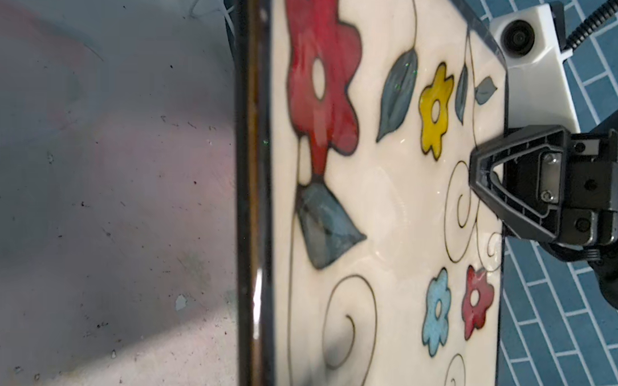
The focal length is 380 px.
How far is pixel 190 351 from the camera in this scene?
0.998 ft

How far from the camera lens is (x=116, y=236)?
29.1 centimetres

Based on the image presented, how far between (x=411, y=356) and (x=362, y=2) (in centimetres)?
11.4

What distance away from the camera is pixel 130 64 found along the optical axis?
350 mm

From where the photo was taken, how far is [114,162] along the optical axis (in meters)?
0.309

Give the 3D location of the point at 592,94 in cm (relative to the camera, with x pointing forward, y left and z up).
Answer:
(60.7, -46.9, 15.1)

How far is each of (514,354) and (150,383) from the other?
68.1cm

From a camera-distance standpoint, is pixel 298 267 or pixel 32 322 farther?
pixel 32 322

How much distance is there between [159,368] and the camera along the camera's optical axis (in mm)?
283

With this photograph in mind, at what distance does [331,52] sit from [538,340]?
0.779 meters

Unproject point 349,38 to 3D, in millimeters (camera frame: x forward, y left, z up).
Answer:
(89, -10, 34)

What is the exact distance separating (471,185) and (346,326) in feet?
0.389

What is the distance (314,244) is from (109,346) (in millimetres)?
237

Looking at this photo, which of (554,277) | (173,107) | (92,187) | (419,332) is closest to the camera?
(419,332)

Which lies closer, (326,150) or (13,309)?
(326,150)

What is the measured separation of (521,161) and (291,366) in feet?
0.639

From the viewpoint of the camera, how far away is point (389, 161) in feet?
0.382

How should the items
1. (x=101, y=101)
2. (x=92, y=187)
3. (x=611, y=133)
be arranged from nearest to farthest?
(x=611, y=133) < (x=92, y=187) < (x=101, y=101)

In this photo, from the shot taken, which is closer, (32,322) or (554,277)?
(32,322)

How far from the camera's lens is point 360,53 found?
94mm

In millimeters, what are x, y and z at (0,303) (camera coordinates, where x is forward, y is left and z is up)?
(229, 176, -58)

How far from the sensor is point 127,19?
366 millimetres

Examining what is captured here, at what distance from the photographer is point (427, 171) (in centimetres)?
14.4
